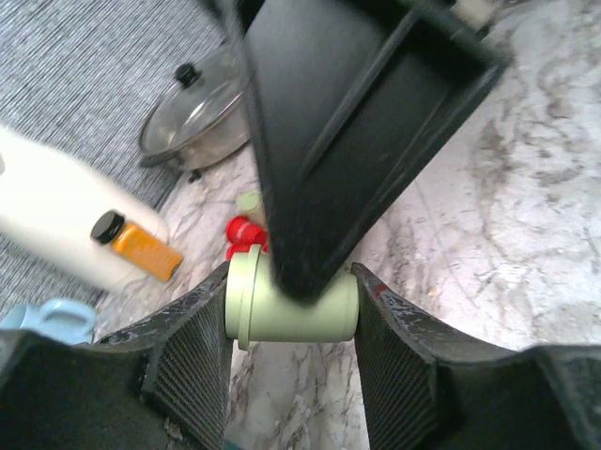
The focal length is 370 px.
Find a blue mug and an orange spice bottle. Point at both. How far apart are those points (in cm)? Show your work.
Blue mug: at (63, 319), depth ≈ 46.3 cm
Orange spice bottle: at (132, 243), depth ≈ 43.7 cm
Offset across the image ≈ 14.1 cm
Depth offset = 46.3 - 43.7 = 2.6 cm
Total distance = √(offset across the image² + depth offset²) = √(14.1² + 2.6²) = 14.3 cm
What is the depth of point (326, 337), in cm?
12.7
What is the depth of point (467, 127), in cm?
36.2
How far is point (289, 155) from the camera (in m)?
0.100
